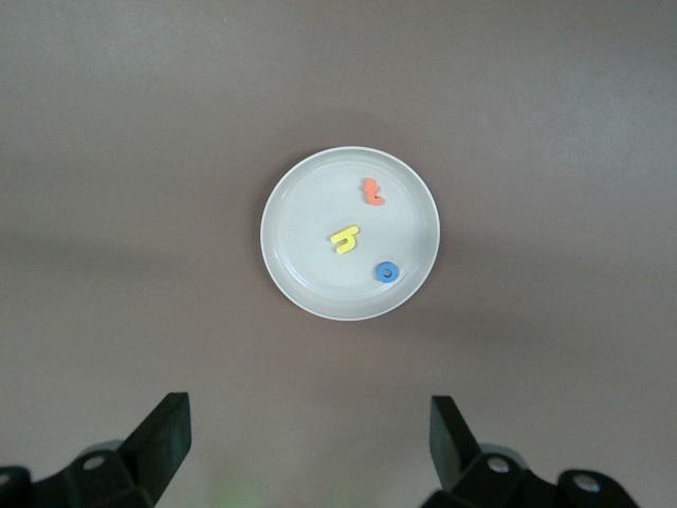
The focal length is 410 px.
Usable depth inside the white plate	1.9cm
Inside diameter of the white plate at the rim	18.9cm
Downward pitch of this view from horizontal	73°
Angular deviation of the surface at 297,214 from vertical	80°
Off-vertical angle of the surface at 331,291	71°
